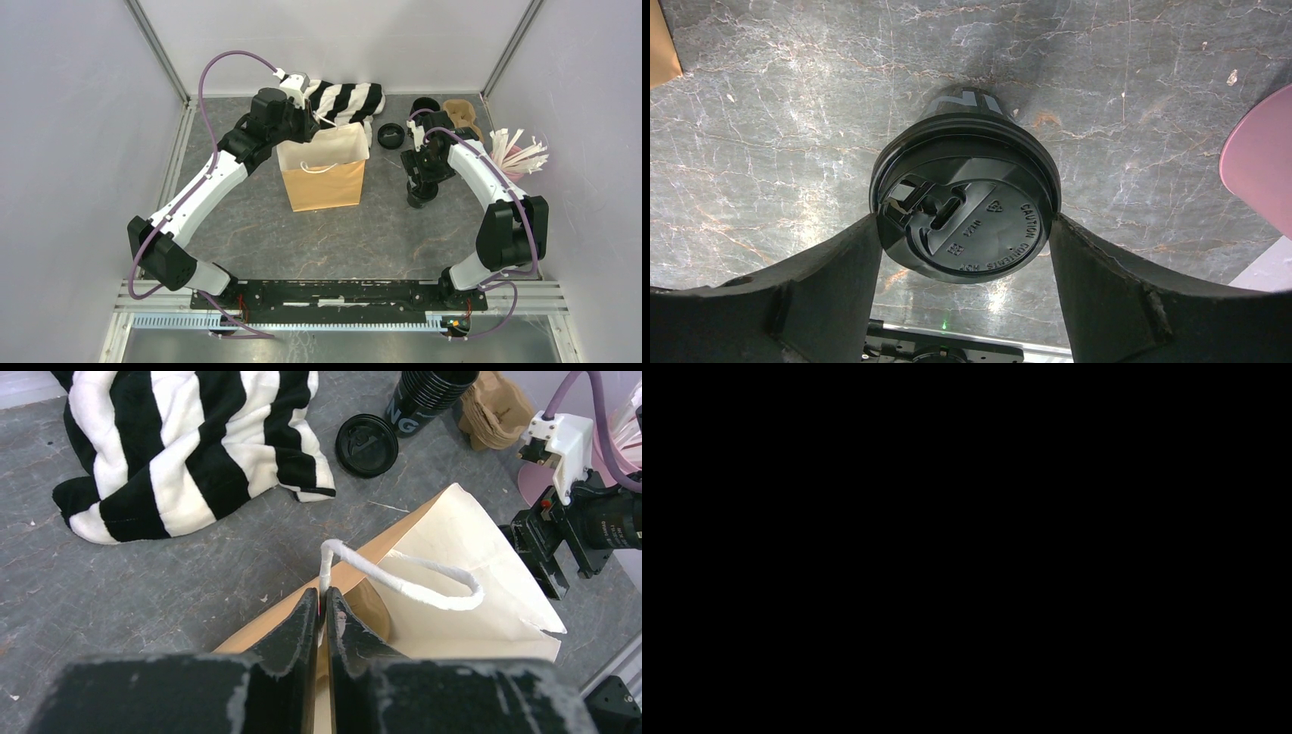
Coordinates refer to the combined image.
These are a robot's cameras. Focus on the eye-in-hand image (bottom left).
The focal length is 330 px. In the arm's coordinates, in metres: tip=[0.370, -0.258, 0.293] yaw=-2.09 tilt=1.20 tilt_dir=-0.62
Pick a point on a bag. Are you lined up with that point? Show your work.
Bag: at (469, 553)
Where the gripper would land if it went straight down: (269, 633)
Offset right in the image ≈ 0.094 m
Offset up in the image ≈ 0.031 m
Image right, in the arm's axes = (cos(yaw), sin(yaw)) = (cos(-2.09), sin(-2.09)) = (-0.496, -0.868)
Image up, in the arm's axes = (-sin(yaw), cos(yaw)) = (0.868, -0.496)
Move = offset right × image right + offset up × image up = 0.094 × (-0.496, -0.868) + 0.031 × (0.868, -0.496) = (-0.020, -0.097) m
Goal = tip + move = (0.370, -0.258) + (-0.020, -0.097) = (0.350, -0.355) m
Length of the move = √((-0.020)² + (-0.097)²) = 0.099 m
Lined up (within 0.02 m)? 0.099 ≥ 0.02, so no
